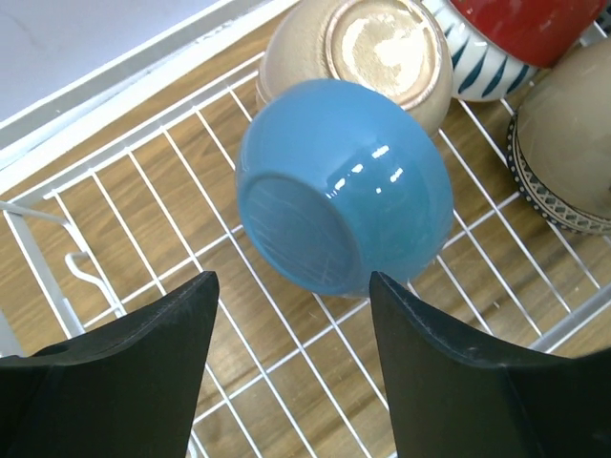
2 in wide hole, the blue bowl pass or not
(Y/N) N
